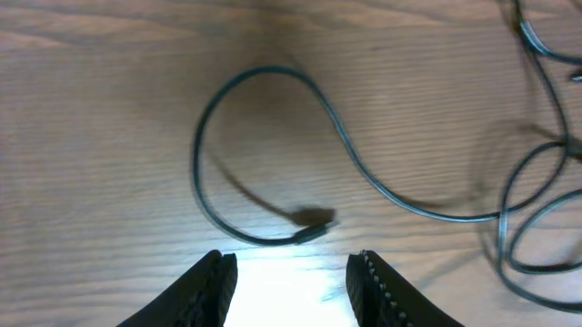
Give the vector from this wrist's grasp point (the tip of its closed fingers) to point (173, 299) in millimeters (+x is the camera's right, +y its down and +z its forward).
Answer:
(-25, -4, -32)

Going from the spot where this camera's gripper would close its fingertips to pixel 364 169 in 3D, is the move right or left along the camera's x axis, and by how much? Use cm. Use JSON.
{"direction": "right", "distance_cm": 5.4}

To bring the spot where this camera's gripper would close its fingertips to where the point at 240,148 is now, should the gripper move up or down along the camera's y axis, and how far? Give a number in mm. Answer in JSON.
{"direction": "up", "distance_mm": 45}

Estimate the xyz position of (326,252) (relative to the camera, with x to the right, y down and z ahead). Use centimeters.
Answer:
(2.5, 6.5, 21.7)

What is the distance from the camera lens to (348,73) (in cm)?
21.8

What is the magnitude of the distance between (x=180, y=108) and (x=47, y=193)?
10.2 cm

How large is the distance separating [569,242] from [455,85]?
0.164 m

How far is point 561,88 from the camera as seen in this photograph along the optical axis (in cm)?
24.2

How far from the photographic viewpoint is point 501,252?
0.773 ft

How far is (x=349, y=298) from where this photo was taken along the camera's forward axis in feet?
0.720

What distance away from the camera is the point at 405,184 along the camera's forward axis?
225 mm

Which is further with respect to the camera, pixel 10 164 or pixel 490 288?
pixel 490 288

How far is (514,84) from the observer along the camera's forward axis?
0.237 metres

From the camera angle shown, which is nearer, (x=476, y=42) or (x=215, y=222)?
(x=215, y=222)

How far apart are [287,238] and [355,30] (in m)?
0.161

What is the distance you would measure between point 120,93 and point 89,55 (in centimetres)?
3.1

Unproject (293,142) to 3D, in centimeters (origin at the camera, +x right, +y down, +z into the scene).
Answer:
(0.0, -1.6, 21.3)

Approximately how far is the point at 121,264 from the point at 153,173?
0.065m

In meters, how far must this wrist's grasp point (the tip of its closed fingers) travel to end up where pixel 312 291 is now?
0.135

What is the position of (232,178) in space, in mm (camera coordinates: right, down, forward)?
(-43, 10, 208)

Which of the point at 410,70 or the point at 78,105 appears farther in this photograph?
the point at 410,70

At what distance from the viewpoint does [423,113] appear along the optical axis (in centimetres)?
22.6

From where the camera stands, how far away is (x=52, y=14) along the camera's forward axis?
0.629ft

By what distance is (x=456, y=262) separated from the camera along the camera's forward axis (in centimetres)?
23.0

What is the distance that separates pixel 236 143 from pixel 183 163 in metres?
0.039
